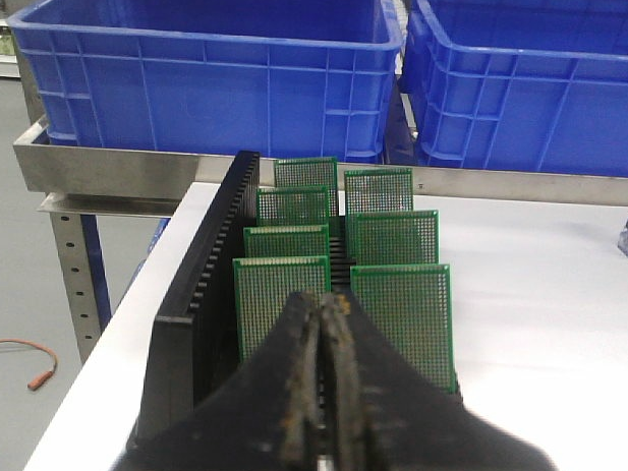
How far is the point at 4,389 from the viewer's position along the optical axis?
1277mm

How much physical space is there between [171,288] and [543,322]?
30.5cm

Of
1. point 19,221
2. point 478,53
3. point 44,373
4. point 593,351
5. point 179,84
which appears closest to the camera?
point 593,351

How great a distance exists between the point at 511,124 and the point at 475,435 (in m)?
0.571

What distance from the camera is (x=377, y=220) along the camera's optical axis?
361 millimetres

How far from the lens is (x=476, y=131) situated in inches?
22.87

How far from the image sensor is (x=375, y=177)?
432 millimetres

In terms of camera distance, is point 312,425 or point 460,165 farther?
point 460,165

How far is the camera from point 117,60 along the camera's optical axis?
0.536m

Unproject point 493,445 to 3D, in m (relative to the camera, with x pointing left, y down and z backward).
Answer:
(-0.022, 0.025, -0.062)

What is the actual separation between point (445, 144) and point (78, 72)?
1.395 ft

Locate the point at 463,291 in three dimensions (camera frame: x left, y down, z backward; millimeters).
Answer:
(-135, 50, -452)

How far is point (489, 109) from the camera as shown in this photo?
1.841 feet

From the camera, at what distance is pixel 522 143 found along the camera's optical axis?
0.589m

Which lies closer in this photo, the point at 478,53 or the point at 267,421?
the point at 267,421

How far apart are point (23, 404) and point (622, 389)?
1.307 metres

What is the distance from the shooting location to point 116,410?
328 millimetres

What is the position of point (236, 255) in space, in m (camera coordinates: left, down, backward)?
(0.059, 0.015, -0.382)

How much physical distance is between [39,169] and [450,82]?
0.503 meters

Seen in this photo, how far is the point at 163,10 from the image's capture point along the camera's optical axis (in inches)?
31.51

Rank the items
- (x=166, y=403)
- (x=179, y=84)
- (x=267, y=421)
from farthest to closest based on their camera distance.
(x=179, y=84)
(x=166, y=403)
(x=267, y=421)

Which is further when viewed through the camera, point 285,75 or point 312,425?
point 285,75

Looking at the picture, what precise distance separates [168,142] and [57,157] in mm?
136
